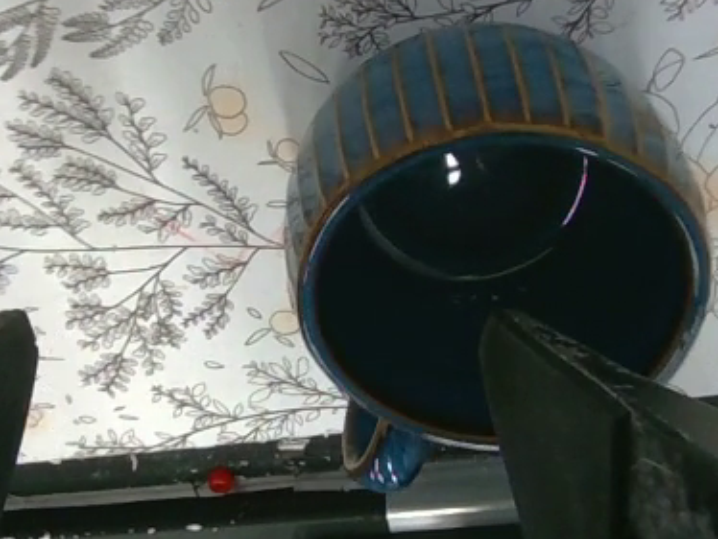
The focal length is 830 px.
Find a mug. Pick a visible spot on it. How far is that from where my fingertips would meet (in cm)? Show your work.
Where the fingertips would meet: pixel (256, 328), depth ≈ 14.9 cm
Mug: pixel (494, 192), depth ≈ 20.9 cm
Ahead = object depth − fingertip depth = 20.9 − 14.9 = 6.0 cm
Right of the fingertips ≈ 5.9 cm
Down from the fingertips ≈ -2.7 cm
Straight-line distance = √(ahead² + right² + down²) = √(6.0² + 5.9² + (-2.7)²) = 8.8 cm
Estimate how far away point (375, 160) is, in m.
0.148
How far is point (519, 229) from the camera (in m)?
0.212
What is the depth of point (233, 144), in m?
0.217
